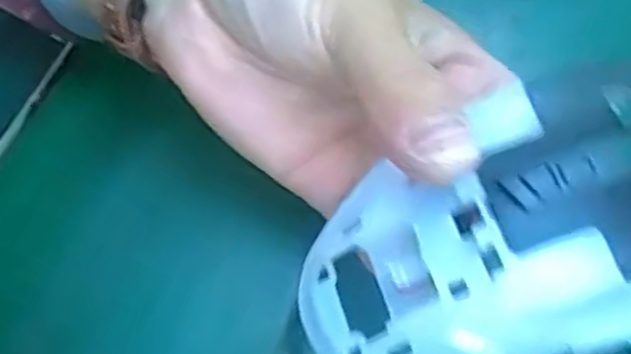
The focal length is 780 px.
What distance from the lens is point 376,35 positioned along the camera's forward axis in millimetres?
184

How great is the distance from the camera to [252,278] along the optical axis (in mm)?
306

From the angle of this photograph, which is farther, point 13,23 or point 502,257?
point 13,23

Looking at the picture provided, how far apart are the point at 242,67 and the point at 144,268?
0.393ft

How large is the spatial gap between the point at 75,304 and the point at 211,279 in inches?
2.08

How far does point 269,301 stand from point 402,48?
0.152m

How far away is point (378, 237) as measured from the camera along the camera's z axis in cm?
19.6

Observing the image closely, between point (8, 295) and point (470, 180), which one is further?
point (8, 295)

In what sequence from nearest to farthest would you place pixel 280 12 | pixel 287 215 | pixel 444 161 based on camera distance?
pixel 444 161, pixel 280 12, pixel 287 215

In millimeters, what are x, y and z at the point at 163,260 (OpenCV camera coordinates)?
(-59, 33, 308)

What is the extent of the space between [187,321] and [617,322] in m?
0.180

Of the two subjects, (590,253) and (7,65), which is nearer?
(590,253)

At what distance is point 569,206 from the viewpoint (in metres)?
0.173

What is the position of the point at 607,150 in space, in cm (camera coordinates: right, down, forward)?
(6.8, -0.6, 17.7)

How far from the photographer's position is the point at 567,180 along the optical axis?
0.174 metres

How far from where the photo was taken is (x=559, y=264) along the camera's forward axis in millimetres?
172

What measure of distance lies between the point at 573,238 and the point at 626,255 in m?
0.012

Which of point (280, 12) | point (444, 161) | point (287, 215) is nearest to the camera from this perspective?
point (444, 161)

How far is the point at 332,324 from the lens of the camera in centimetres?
20.8

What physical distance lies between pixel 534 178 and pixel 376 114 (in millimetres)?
39

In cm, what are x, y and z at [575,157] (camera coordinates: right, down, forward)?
(6.0, -0.4, 17.5)

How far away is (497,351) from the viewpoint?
0.181 meters

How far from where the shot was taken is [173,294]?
31.0 centimetres
